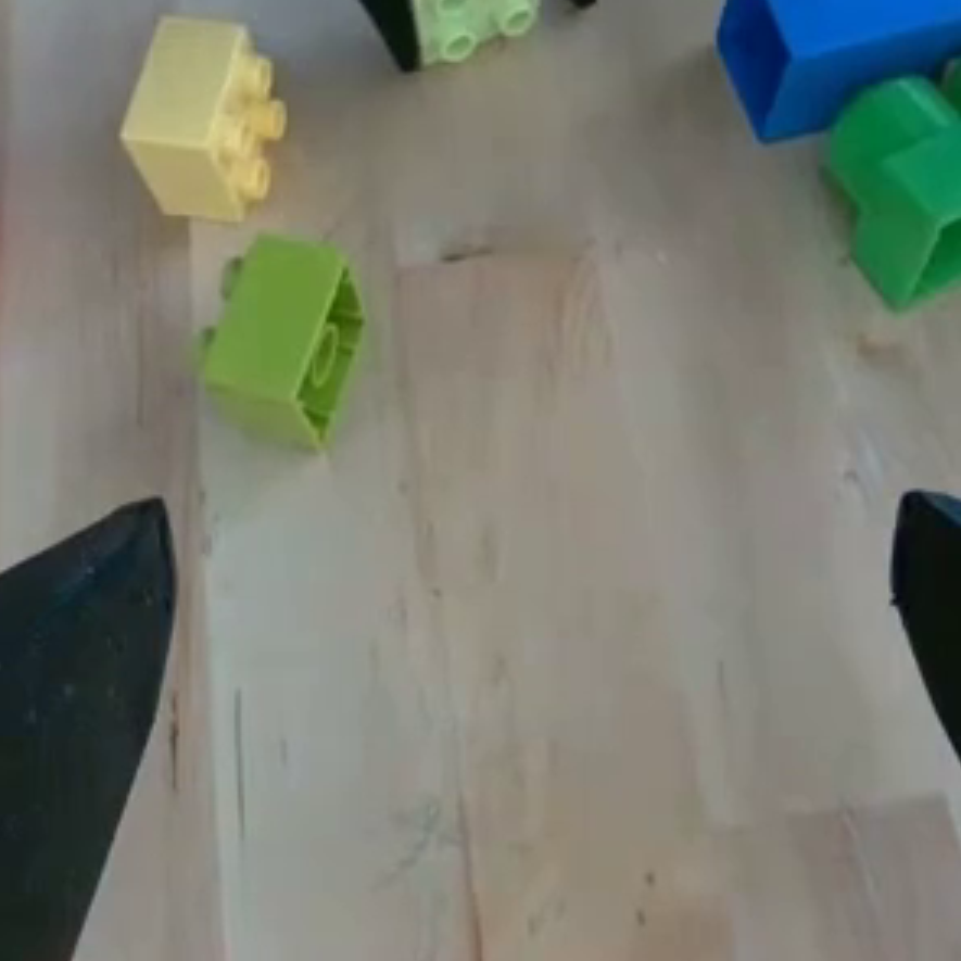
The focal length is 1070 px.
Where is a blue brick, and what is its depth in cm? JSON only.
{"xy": [861, 4], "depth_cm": 22.0}
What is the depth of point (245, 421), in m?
0.218
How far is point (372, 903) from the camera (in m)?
0.191
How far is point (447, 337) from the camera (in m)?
0.231
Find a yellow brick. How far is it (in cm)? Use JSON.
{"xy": [200, 112], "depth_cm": 21.8}
